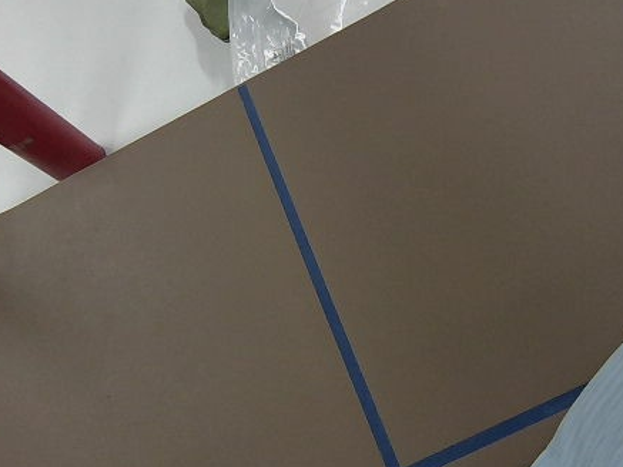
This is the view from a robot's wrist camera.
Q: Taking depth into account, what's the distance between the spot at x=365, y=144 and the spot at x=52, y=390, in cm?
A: approximately 35.8 cm
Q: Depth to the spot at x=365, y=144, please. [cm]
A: approximately 59.5 cm
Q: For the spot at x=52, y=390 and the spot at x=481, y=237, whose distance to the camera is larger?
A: the spot at x=52, y=390
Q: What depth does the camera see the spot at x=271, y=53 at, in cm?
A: approximately 75.0 cm
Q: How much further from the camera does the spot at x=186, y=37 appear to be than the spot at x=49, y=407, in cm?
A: approximately 26.0 cm
